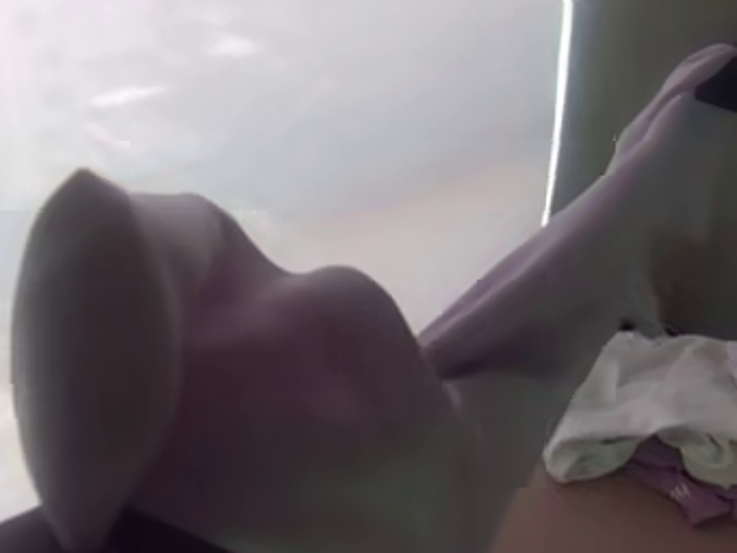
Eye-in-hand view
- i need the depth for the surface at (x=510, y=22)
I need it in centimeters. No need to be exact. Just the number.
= 106
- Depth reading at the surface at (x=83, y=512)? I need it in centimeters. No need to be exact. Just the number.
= 9
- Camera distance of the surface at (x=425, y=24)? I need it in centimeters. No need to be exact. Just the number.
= 94
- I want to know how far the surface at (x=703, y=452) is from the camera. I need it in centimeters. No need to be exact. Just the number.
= 72
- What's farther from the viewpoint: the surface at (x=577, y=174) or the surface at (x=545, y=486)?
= surface at (x=577, y=174)
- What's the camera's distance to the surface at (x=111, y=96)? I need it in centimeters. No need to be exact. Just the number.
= 67
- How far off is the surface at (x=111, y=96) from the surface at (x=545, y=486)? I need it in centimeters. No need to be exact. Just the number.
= 58
